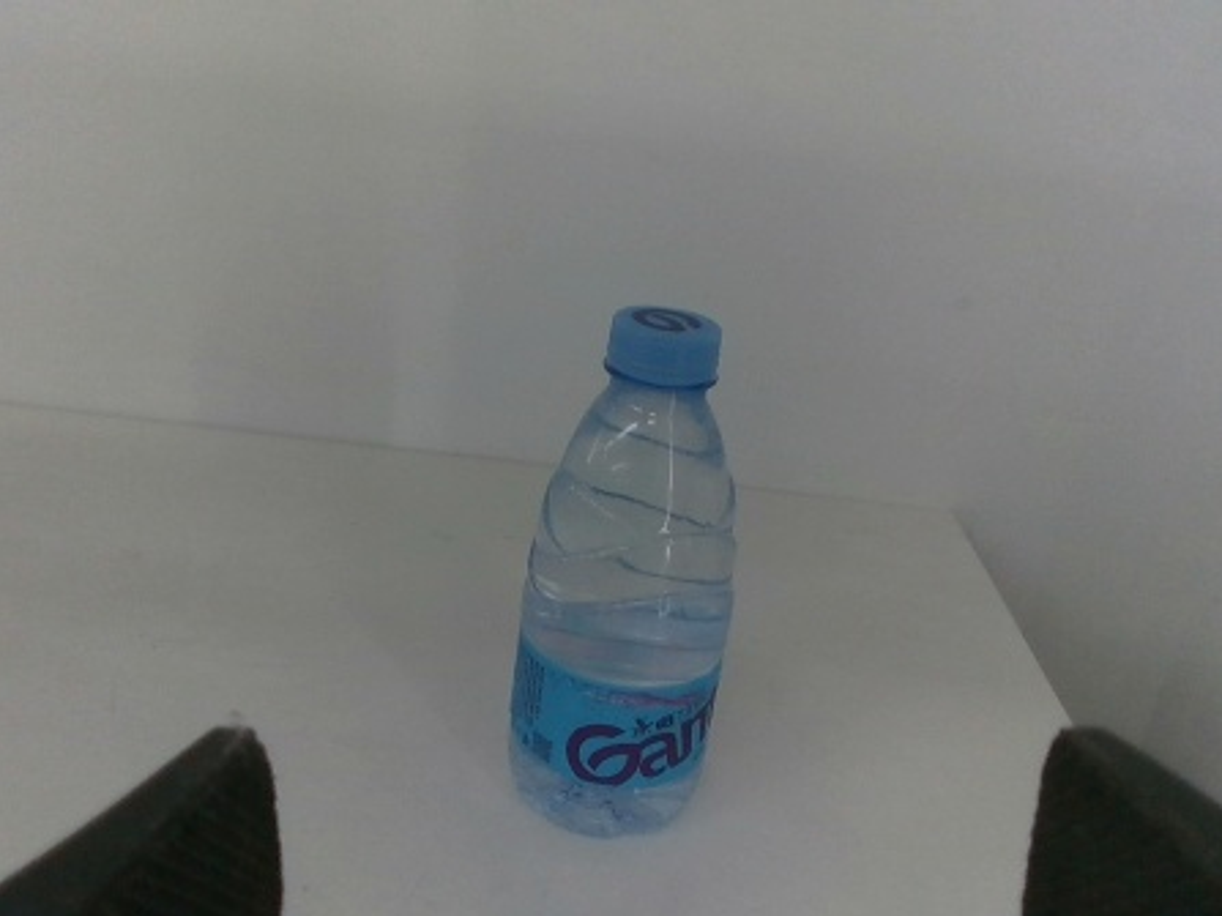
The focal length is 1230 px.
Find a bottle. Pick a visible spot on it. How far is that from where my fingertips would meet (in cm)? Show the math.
Where the fingertips would meet: at (648, 832), depth ≈ 11.9 cm
Bottle: at (624, 630), depth ≈ 35.7 cm
Forward = object depth - fingertip depth = 35.7 - 11.9 = 23.8 cm
Right of the fingertips ≈ 0.8 cm
Down from the fingertips ≈ 0.6 cm
Straight-line distance = sqrt(forward^2 + right^2 + down^2) = sqrt(23.8^2 + 0.8^2 + 0.6^2) = 23.8 cm
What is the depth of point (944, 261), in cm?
59.9
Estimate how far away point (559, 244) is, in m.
0.60
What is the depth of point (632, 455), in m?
0.35
